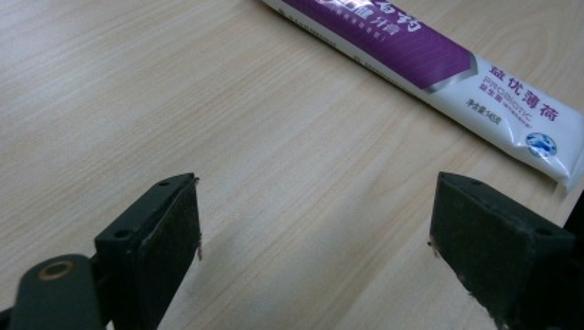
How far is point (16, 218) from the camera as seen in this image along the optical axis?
0.115m

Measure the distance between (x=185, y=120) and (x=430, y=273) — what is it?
122 millimetres

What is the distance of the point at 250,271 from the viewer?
0.373 feet

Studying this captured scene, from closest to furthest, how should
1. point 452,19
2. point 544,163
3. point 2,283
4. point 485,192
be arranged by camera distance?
point 485,192 < point 2,283 < point 544,163 < point 452,19

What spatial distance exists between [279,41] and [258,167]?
81mm

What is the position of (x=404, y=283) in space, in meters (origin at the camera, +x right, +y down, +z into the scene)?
(0.042, 0.044, 0.116)

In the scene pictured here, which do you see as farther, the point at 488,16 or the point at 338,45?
the point at 488,16

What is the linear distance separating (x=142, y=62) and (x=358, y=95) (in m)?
0.111

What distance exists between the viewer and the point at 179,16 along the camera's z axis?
0.177 meters

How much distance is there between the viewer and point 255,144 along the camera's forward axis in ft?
0.460

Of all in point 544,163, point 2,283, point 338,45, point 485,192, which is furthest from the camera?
point 338,45

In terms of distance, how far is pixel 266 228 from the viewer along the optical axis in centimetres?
12.2

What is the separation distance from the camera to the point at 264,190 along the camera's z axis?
5.11 inches

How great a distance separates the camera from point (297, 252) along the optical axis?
0.119 m

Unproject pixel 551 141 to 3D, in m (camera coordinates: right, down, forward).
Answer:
(0.115, -0.010, 0.138)

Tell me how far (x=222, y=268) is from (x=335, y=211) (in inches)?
1.94

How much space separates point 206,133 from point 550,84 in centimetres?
19.0

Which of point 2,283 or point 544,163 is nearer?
point 2,283

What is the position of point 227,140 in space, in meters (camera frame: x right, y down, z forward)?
(-0.029, -0.011, 0.140)

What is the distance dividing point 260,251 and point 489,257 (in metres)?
0.075

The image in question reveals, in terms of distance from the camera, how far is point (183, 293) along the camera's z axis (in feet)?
0.356

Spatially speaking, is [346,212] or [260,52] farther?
[260,52]

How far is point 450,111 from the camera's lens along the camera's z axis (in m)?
0.149
